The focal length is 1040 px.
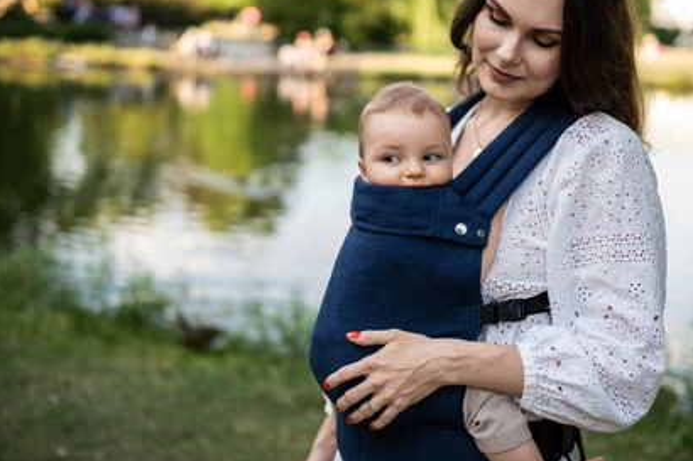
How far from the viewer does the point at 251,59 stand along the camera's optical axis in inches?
1600

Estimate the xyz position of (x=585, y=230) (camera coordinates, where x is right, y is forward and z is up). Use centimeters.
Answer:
(39, 171, 0)

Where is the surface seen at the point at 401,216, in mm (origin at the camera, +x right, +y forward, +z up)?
(93, 1758, 23)

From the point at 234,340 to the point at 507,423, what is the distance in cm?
563

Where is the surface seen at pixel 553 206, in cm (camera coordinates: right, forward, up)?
(35, 175, 4)

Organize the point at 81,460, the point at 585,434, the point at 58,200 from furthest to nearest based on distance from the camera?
the point at 58,200 > the point at 585,434 > the point at 81,460

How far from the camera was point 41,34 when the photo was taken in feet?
121

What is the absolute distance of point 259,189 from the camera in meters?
14.3

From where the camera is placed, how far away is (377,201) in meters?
1.79

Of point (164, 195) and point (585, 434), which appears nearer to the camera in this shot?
point (585, 434)

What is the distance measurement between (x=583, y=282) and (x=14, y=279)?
6690 mm

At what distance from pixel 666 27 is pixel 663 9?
15.4m

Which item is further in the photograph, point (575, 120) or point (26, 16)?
point (26, 16)

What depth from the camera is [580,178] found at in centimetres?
171

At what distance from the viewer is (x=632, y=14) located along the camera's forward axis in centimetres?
180

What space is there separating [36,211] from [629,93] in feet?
36.1

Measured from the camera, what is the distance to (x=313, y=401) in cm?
586

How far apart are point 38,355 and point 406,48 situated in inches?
1593

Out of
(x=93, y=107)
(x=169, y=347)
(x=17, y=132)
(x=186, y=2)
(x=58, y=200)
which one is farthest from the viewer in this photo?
(x=186, y=2)

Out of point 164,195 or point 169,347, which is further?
point 164,195

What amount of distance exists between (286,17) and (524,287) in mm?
44135

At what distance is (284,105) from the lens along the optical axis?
25.8 m

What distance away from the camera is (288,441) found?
5.06m
